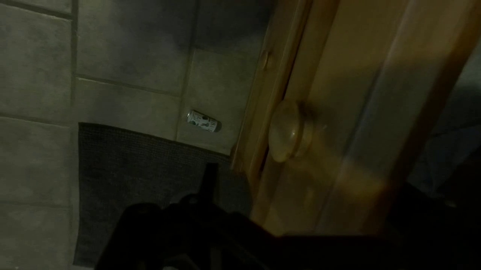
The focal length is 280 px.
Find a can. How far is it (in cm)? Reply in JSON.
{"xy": [197, 119], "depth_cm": 89.1}
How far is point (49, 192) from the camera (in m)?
0.94
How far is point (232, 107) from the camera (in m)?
0.92
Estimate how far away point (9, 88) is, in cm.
78.8
